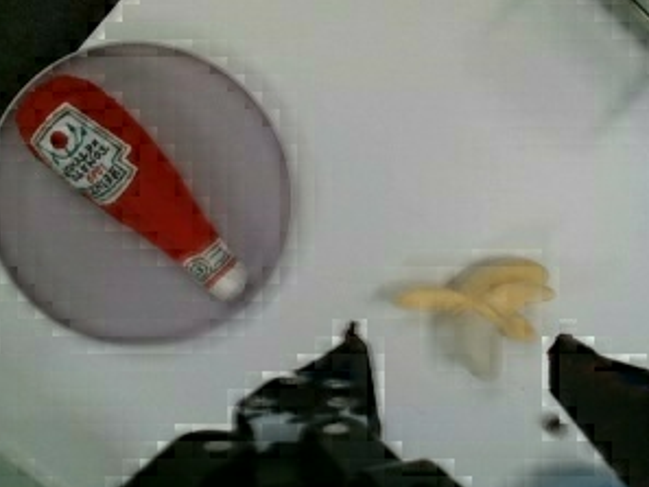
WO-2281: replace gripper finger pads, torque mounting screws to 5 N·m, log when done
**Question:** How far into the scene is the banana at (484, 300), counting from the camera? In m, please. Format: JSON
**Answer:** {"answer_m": 0.540}

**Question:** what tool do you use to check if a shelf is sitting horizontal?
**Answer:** A spirit level

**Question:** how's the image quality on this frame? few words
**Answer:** Soft and blurry, visible compression blocks

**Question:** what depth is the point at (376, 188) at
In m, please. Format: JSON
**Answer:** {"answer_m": 0.541}

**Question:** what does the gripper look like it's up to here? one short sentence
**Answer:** It seems to be lining up to pick up the yellow item on the table.

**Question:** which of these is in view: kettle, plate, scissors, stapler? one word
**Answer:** Plate

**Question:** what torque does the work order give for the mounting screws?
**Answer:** 5 N·m

